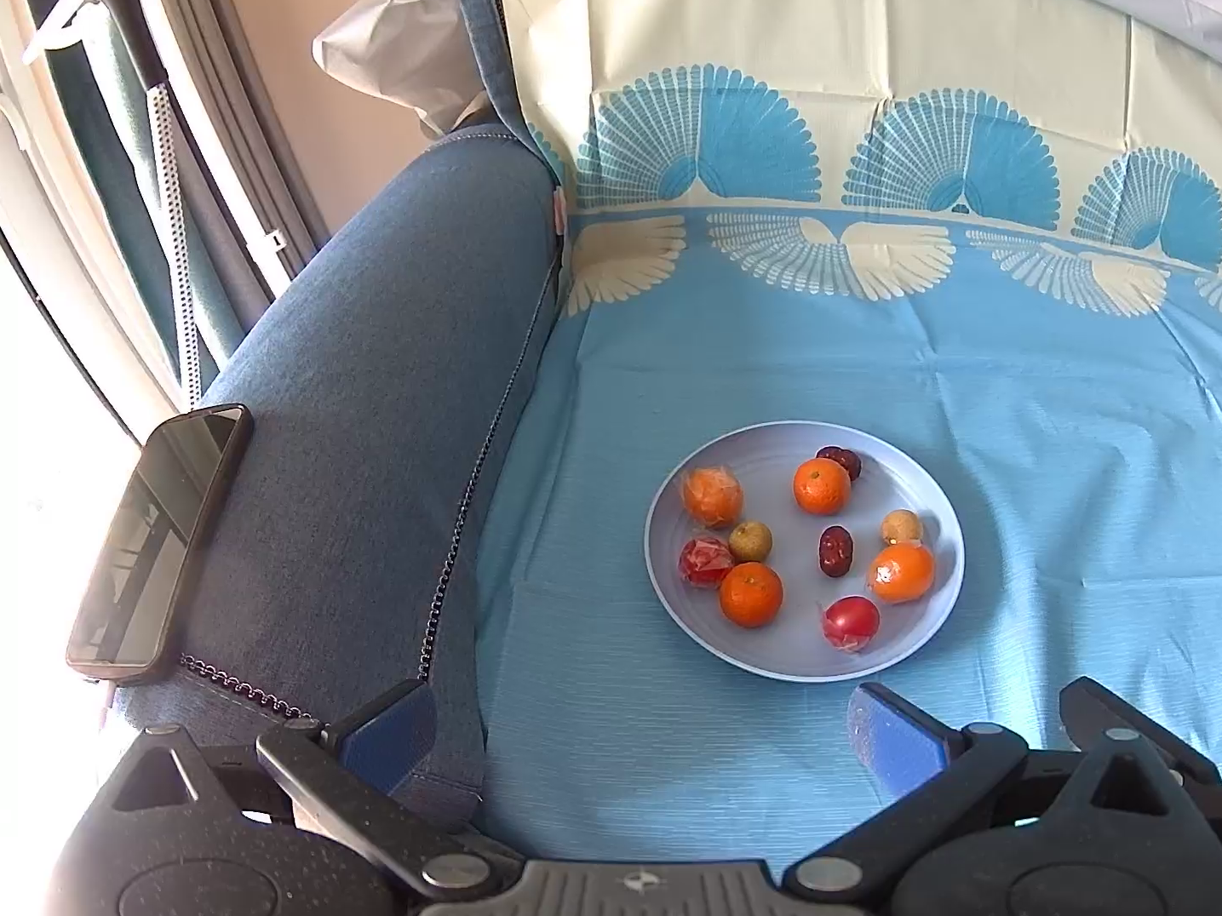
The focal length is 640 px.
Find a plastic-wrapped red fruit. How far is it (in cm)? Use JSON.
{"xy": [851, 620], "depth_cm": 33.4}
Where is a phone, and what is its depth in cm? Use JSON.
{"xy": [142, 581], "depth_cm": 22.8}
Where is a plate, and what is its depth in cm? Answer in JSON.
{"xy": [761, 455], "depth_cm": 43.4}
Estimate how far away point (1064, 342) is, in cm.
49.1
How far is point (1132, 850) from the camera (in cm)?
5.2
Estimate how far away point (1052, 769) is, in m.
0.08
